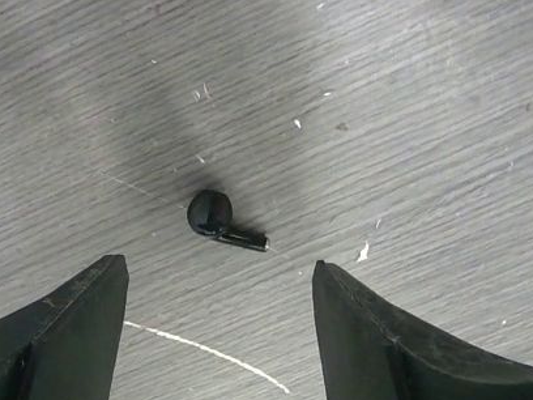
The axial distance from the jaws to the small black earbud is 2.8 cm.
